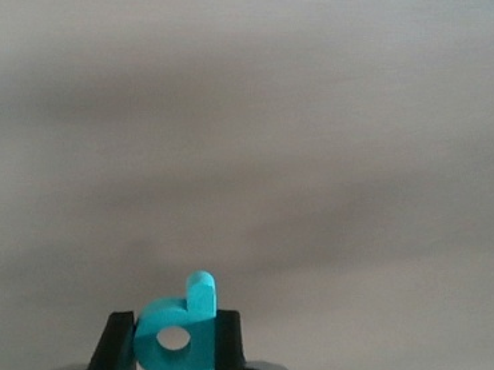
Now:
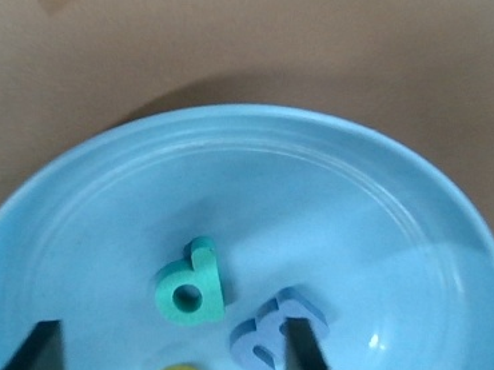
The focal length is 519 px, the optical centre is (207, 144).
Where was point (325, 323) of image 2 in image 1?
out of view
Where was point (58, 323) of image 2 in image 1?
on the gripper
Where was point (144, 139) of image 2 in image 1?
out of view
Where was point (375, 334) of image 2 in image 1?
out of view
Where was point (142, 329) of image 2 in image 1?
out of view
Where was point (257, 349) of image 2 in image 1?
out of view
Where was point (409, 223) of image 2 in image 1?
out of view
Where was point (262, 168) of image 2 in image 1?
out of view
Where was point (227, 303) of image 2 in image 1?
out of view
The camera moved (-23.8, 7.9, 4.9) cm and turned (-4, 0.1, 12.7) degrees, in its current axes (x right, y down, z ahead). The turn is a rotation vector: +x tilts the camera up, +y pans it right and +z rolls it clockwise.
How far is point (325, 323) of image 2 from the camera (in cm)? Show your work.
Match in image 1: out of view, so can't triangulate
Depth by eye ≈ 19.5 cm
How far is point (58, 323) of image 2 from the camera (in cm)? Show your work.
Match in image 1: it moves with the camera, so can't triangulate
Depth by eye ≈ 15.5 cm
